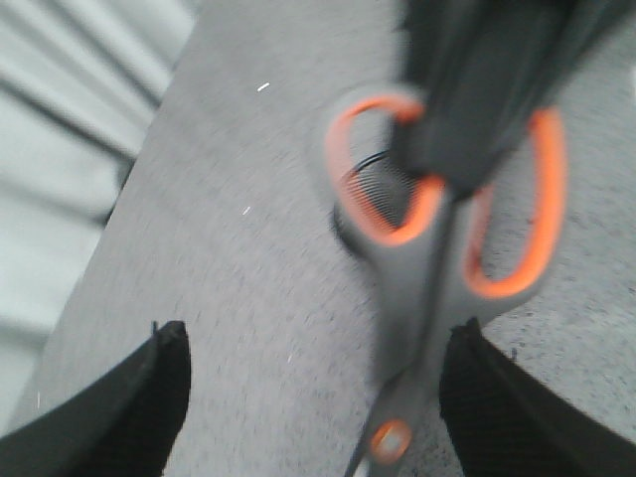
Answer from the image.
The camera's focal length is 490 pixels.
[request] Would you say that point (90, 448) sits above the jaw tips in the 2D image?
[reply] no
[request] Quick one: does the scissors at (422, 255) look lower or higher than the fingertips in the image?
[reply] higher
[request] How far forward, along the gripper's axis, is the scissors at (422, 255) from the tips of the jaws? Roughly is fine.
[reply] 4 cm
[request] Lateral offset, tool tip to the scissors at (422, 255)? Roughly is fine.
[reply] right by 3 cm
